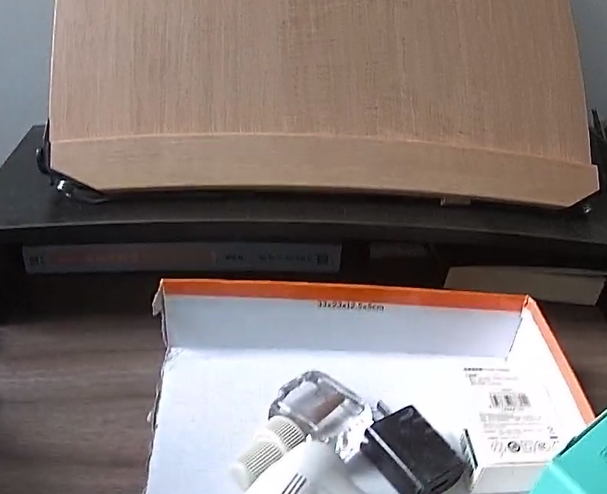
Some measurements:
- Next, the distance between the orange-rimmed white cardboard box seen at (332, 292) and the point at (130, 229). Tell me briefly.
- My estimate is 4.7 inches.
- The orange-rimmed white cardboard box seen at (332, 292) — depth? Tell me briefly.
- Maybe 12.9 inches.
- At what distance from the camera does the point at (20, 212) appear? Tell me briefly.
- The point at (20, 212) sits about 12.9 inches away.
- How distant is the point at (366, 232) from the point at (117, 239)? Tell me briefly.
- Best guess: 5.8 inches.
